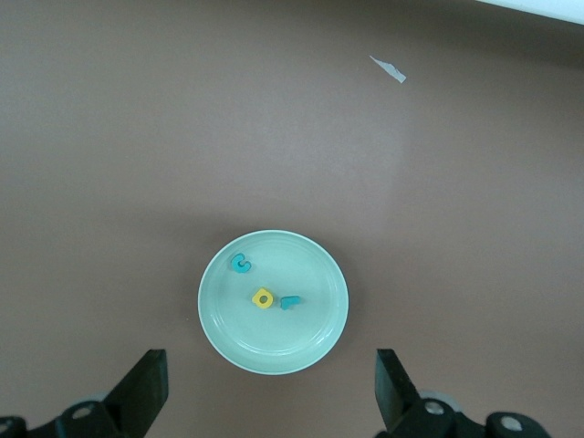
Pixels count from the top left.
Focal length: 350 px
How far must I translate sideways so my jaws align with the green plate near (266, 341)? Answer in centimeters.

Maybe 2.9cm to the left.

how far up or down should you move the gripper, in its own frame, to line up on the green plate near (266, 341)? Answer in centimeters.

Move 13.2cm down.

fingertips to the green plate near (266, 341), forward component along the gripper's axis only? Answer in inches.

About 12.5in along the axis.

